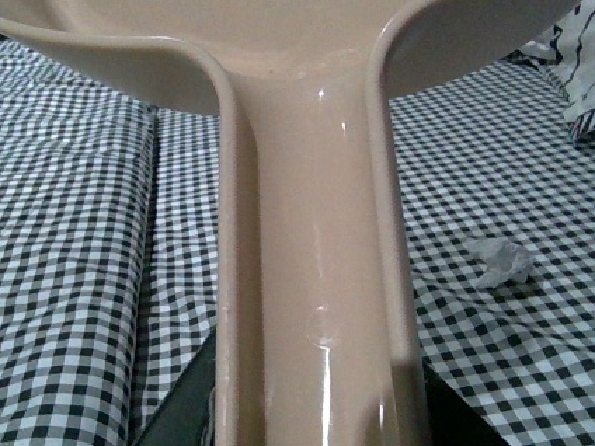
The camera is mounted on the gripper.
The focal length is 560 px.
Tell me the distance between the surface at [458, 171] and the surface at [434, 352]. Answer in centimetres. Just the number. 34.3
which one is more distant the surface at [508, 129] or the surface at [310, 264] surface at [508, 129]
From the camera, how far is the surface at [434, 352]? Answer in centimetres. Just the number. 52.2
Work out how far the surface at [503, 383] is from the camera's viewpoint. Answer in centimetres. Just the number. 48.7
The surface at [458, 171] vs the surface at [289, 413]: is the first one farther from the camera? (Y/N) Y
